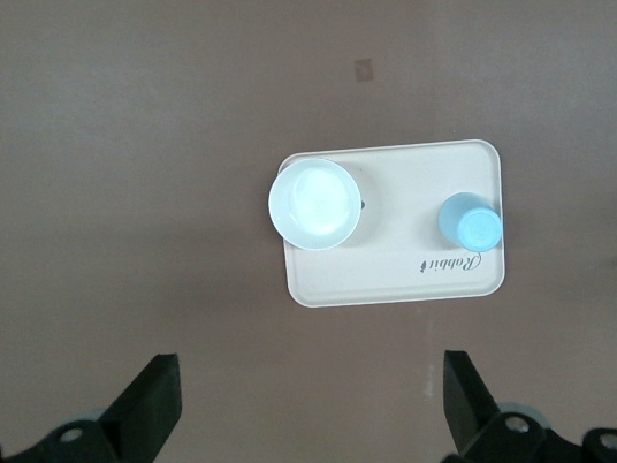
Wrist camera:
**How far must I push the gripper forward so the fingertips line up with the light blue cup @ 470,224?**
37.1 centimetres.

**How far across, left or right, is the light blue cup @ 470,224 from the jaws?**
Right: 16.3 centimetres.

